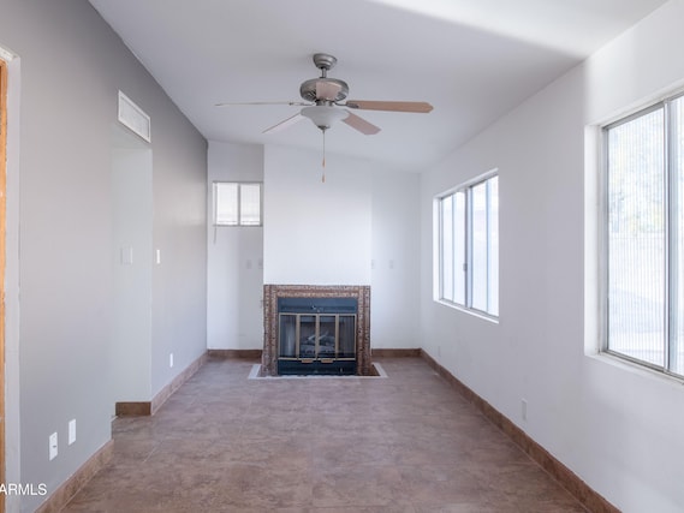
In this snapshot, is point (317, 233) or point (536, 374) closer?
point (536, 374)

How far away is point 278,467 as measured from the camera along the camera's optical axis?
2993 mm

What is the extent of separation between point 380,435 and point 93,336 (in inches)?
81.3

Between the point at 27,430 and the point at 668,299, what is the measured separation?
2.94m

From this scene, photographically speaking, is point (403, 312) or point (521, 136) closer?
point (521, 136)

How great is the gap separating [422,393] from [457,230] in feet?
5.73

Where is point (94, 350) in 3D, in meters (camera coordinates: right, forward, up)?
(-1.46, 2.86, -0.55)

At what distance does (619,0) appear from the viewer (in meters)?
2.03

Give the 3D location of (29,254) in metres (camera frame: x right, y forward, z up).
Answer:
(-1.42, 2.20, 0.01)

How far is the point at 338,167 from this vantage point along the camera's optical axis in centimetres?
588

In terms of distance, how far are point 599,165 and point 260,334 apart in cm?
460

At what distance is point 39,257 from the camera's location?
2281mm

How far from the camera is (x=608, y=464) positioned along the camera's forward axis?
93.6 inches

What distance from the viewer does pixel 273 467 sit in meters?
2.99

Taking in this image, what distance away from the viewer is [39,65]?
228cm

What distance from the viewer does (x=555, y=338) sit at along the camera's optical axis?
2924mm

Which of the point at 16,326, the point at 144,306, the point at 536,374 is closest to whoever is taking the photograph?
the point at 16,326

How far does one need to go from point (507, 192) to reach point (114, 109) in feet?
9.22

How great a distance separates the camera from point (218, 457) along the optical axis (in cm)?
315

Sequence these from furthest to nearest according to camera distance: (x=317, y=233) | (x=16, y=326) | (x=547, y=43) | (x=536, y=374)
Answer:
(x=317, y=233) > (x=536, y=374) > (x=547, y=43) > (x=16, y=326)

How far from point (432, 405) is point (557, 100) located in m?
2.70

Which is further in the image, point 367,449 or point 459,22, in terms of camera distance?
point 367,449

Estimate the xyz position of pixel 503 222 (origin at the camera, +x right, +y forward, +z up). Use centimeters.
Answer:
(125, 373, 26)
